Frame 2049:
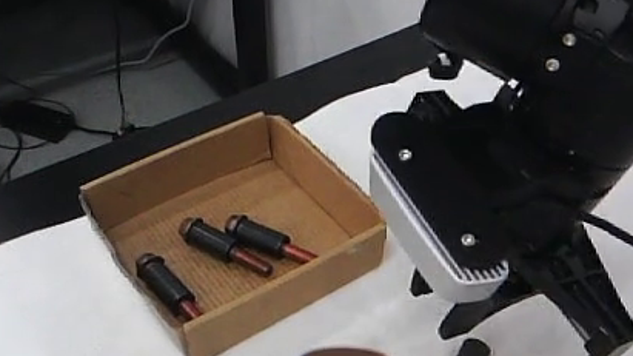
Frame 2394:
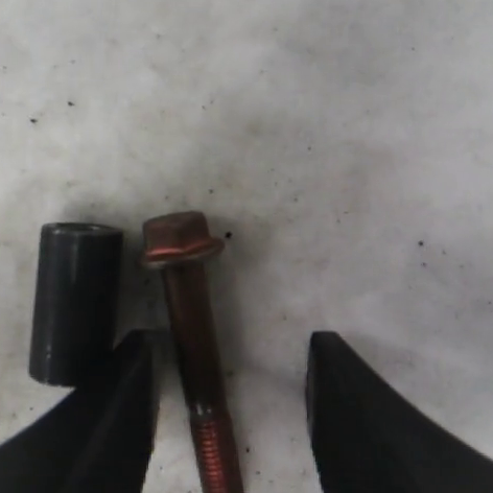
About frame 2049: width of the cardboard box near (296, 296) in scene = 163mm.
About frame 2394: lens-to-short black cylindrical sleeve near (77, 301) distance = 109mm.
